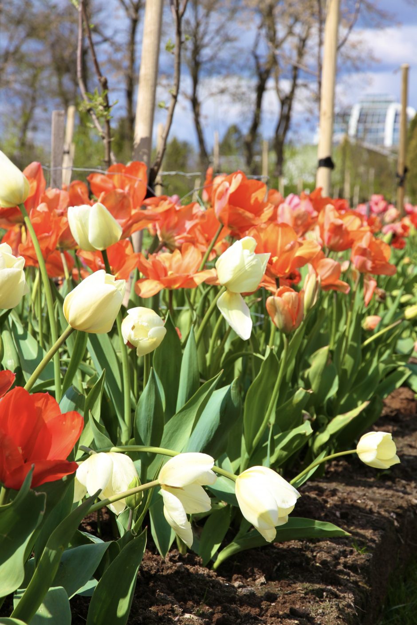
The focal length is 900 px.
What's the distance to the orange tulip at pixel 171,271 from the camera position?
1.225m
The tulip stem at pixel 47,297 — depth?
1.041m
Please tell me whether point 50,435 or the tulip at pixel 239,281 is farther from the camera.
the tulip at pixel 239,281
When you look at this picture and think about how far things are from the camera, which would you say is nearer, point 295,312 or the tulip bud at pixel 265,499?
the tulip bud at pixel 265,499
